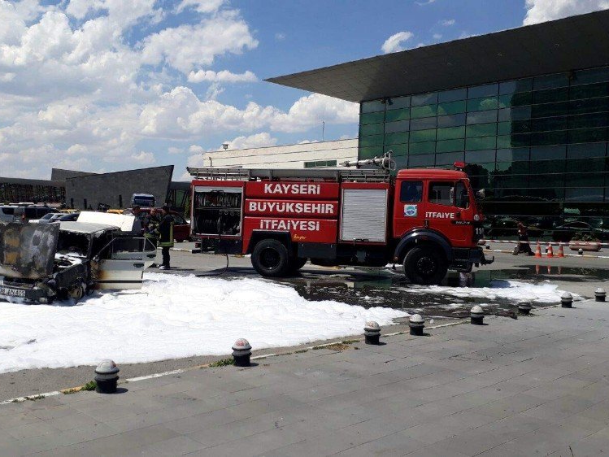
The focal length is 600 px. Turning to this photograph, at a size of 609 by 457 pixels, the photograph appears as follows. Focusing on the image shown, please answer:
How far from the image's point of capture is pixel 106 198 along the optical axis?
49.1m

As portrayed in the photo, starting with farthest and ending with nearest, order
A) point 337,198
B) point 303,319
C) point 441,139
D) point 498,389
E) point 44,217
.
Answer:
1. point 441,139
2. point 44,217
3. point 337,198
4. point 303,319
5. point 498,389

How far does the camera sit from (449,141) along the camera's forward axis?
3871cm

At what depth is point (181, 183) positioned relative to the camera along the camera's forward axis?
51637 mm

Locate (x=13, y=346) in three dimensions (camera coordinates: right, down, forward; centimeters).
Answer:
(-349, 142, 695)

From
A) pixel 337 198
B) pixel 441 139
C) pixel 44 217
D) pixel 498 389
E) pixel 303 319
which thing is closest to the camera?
pixel 498 389

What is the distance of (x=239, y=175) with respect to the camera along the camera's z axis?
52.2 feet

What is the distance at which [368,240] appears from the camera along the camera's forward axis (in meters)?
14.9

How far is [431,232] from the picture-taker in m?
14.3

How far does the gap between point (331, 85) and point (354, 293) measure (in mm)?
30918

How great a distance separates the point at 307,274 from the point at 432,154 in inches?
992

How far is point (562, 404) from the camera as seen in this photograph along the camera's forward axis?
5.47m

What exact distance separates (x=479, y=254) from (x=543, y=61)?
23.4 metres

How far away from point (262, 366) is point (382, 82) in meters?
35.6

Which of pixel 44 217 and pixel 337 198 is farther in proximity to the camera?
pixel 44 217

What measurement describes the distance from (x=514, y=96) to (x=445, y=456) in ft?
116

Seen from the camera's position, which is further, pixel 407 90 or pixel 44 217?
pixel 407 90

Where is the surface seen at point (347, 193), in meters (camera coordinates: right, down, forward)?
(1.09, -0.90, 15.19)

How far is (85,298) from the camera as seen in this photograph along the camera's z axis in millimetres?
10617

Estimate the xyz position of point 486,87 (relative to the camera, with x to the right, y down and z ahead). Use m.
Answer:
(11.14, -8.65, 37.23)

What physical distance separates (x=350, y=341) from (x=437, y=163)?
3298 cm

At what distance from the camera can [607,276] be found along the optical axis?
18370 mm

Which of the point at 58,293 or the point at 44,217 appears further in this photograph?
the point at 44,217
